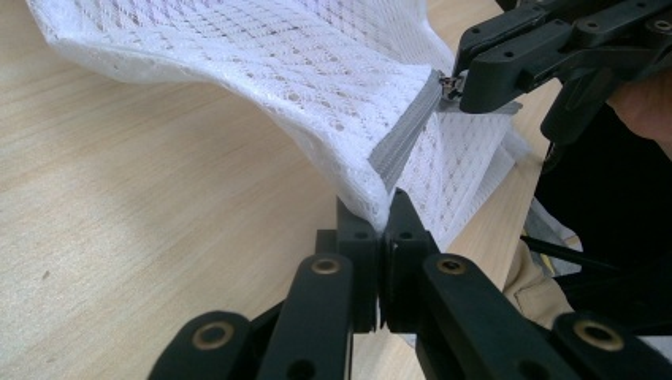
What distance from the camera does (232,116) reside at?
0.164 m

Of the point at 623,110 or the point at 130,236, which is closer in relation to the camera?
the point at 130,236

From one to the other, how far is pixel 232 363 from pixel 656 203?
3.476 ft

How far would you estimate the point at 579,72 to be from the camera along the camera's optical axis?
0.423 feet

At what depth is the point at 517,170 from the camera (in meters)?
0.302

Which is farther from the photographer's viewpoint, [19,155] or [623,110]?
[623,110]

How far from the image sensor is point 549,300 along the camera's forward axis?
12.95 inches

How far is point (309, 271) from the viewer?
0.070 meters

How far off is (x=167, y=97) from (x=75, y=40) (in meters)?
0.049

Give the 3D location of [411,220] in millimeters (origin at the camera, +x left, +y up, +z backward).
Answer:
(-19, -8, -87)

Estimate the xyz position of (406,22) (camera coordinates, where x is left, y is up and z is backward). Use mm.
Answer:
(-54, 129, -263)

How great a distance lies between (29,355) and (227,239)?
66 mm

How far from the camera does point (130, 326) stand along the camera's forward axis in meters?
0.111

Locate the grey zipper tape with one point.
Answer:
(404,138)

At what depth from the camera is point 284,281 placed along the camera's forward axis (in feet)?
0.479

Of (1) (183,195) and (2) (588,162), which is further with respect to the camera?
(2) (588,162)

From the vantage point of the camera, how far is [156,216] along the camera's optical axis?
0.422 feet

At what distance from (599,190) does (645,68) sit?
95.4 centimetres
